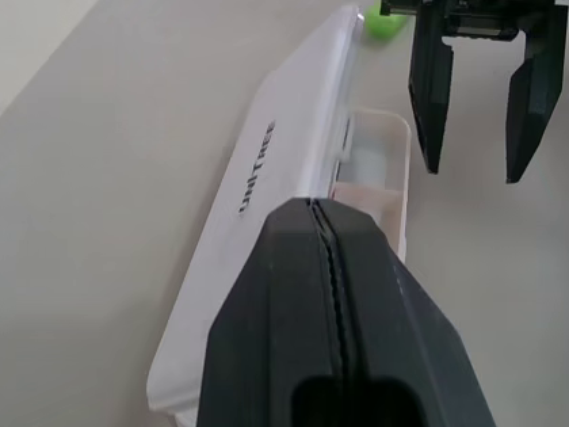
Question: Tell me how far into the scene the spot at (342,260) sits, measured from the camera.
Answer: 7.2 centimetres

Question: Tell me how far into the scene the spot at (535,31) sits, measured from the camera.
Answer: 23.3 centimetres

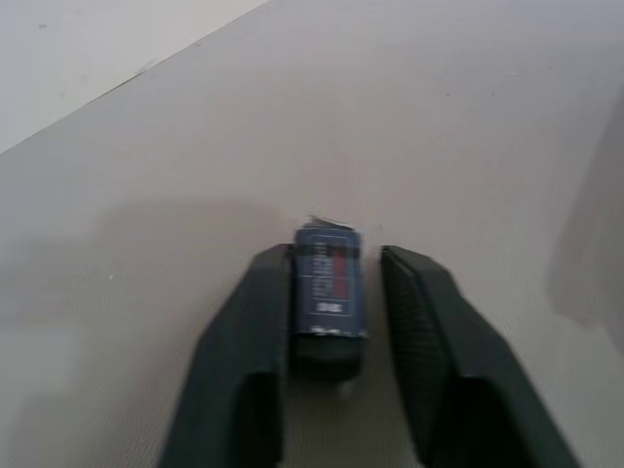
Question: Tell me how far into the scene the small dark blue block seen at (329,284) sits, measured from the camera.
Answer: 8.6 centimetres

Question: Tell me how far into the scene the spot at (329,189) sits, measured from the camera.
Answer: 12.9 centimetres

